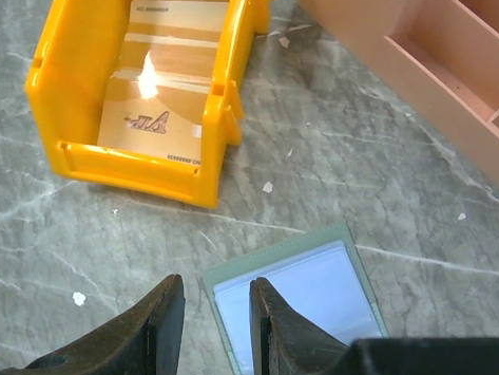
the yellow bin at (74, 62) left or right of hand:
left
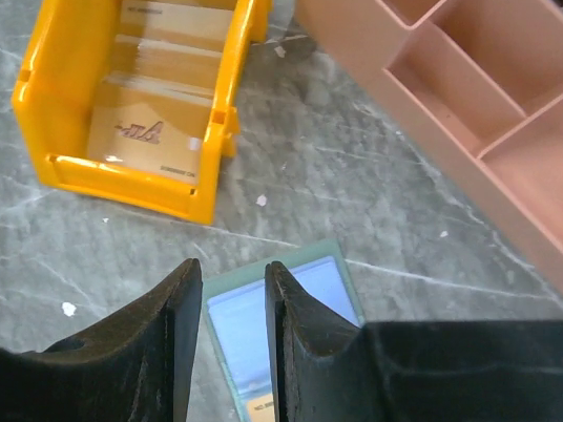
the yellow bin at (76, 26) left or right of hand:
left
